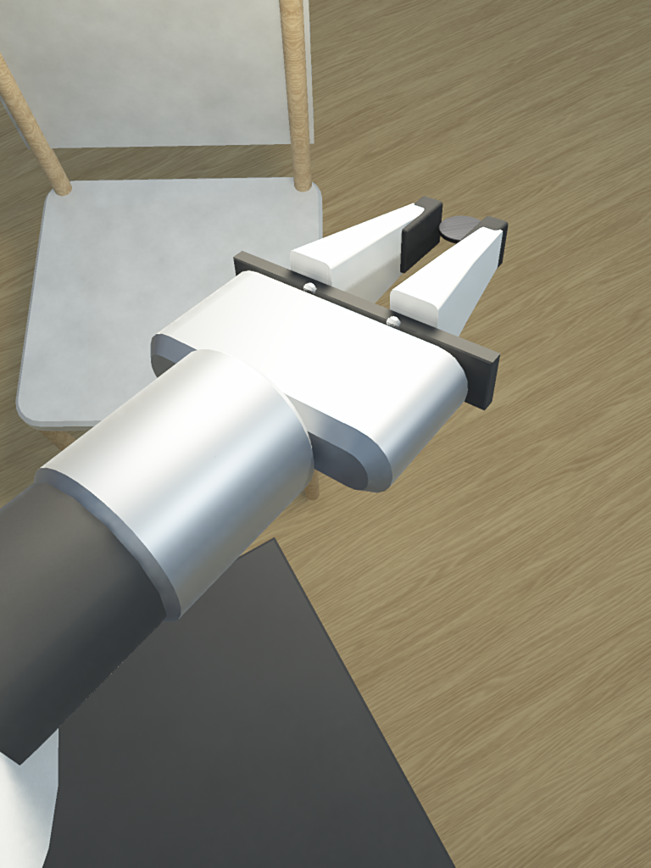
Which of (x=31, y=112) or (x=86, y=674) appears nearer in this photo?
(x=86, y=674)

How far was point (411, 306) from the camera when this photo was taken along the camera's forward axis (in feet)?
0.767

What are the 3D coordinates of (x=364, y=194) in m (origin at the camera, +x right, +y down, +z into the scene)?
(0.092, -0.557, 1.699)

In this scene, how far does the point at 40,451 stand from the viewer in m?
1.497

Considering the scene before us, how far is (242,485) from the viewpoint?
0.187m

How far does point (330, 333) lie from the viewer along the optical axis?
0.229m

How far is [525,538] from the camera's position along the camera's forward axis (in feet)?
4.666

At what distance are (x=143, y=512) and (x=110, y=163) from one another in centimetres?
176.7

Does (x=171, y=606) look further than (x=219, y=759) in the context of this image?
No

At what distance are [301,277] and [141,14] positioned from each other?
2.558ft

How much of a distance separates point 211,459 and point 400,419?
2.16 inches

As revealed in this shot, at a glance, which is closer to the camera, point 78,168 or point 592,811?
point 592,811

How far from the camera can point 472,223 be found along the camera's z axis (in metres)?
0.292

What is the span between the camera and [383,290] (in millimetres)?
283

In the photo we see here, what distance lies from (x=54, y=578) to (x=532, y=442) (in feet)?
4.636

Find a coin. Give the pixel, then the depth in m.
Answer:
(457,227), 0.291 m

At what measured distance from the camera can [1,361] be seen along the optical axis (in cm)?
156.7

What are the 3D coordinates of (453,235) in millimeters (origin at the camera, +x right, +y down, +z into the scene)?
(50, -78, 287)
